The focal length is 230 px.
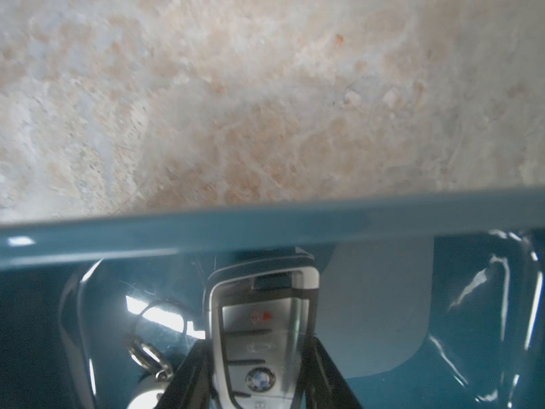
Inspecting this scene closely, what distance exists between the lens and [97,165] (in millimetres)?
93

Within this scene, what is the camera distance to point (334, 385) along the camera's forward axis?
60 mm

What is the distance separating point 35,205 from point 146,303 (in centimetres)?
6.3

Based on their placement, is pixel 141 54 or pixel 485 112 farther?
pixel 485 112

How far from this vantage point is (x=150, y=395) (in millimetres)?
94

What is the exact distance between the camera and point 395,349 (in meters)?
0.122

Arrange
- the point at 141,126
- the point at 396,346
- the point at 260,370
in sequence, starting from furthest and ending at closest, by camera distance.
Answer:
the point at 396,346, the point at 141,126, the point at 260,370

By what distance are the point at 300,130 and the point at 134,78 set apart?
7.1 cm

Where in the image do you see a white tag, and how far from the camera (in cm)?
[145,392], 9.5 cm

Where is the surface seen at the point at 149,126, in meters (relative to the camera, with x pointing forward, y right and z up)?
(0.094, -0.052, 0.031)

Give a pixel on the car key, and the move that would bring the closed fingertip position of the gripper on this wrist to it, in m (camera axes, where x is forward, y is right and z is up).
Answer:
(258, 311), offset (-0.023, 0.002, 0.023)

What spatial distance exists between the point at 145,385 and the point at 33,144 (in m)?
0.109

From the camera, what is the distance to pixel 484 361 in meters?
0.127

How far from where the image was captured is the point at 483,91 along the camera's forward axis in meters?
0.109

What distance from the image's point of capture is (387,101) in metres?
0.105

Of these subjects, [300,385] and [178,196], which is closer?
[300,385]

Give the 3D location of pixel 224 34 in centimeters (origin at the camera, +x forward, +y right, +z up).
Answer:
(9.3, -2.0, 6.3)

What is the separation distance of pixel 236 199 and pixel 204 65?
5.3 cm

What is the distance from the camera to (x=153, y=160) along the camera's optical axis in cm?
9.6
